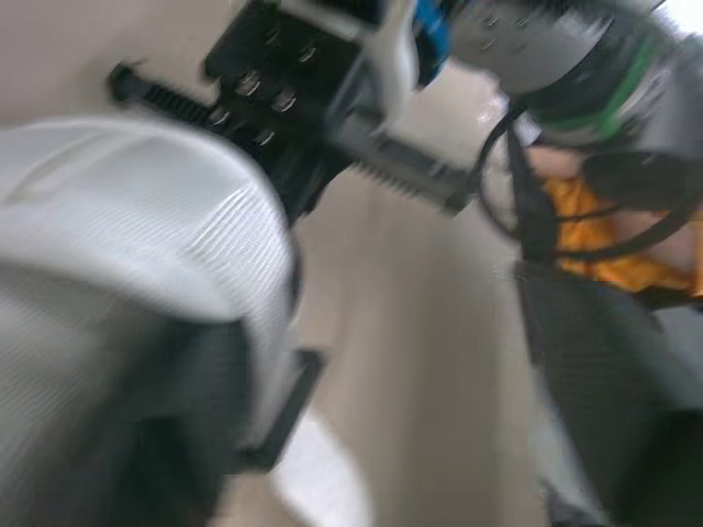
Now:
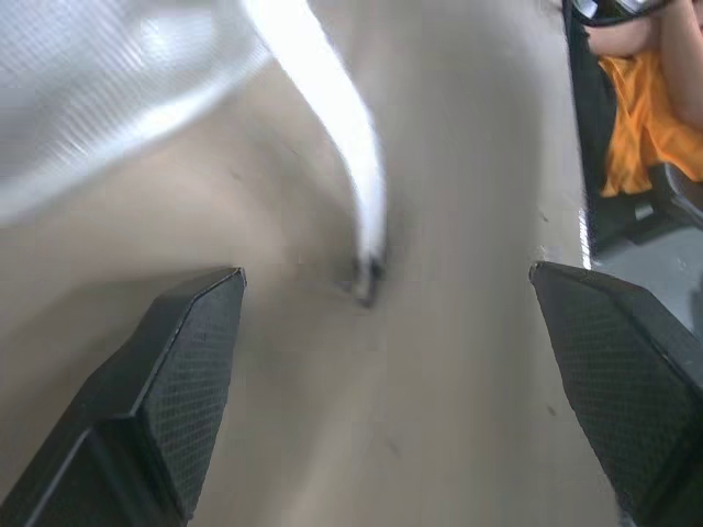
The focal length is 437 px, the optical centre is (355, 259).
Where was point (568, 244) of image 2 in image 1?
[518, 482]
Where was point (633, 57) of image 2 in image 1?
[574, 182]
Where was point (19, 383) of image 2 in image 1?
out of view
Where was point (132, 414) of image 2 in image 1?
on the gripper
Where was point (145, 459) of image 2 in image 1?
on the gripper
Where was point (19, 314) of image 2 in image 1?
out of view
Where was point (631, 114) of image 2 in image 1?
[574, 232]
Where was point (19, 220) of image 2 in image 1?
out of view
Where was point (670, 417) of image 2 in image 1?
on the gripper
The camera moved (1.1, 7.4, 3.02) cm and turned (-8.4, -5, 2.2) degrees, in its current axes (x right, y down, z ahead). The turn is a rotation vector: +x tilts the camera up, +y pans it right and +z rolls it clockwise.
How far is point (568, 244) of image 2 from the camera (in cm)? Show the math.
Match in image 1: (518, 482)
Lens distortion: small
Without the rotation = (518, 482) rotated by (8.4, 5, -2.2) degrees = (559, 406)
Disparity in y = 406 - 244 = 162 px
Pixels from centre = 406 - 259 = 147 px
Depth = (focal length × move down - pixels from centre × move ahead) / disparity = (437 × 7.4 - 147 × 3.02) / 162 = (3233.8 - 443.94) / 162 = 2789.86 / 162 = 17.2 cm
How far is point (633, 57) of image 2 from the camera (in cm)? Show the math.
Match in image 1: (574, 182)
Lens distortion: small
Without the rotation = (574, 182) rotated by (8.4, 5, -2.2) degrees = (630, 98)
Disparity in y = 98 - 57 = 41 px
Pixels from centre = 98 - 259 = -161 px
Depth = (focal length × move down - pixels from centre × move ahead) / disparity = (437 × 7.4 - (-161) × 3.02) / 41 = (3233.8 - (-486.22)) / 41 = 3720.02 / 41 = 90.7 cm
